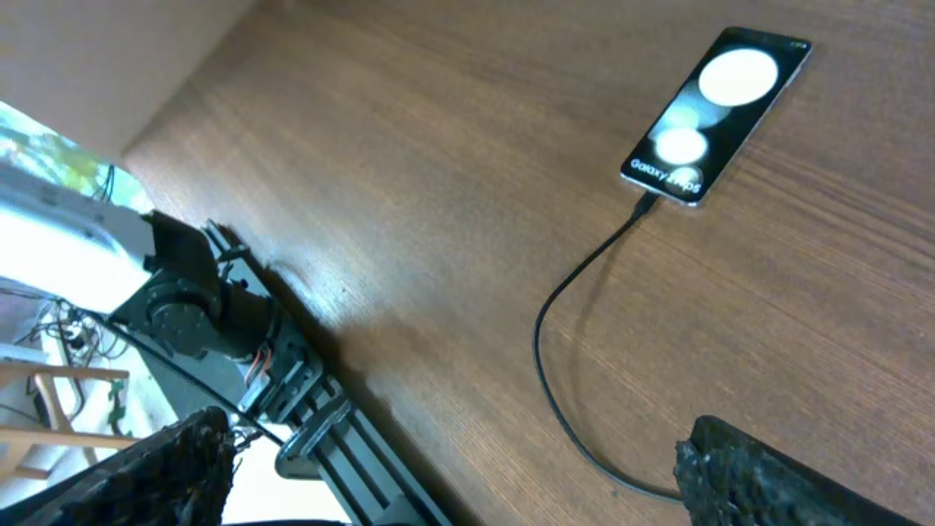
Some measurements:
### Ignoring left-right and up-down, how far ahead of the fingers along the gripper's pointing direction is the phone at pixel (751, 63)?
355 mm.

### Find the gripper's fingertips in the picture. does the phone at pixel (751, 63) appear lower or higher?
Higher.

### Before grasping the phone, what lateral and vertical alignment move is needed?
Right: 238 mm, up: 58 mm.

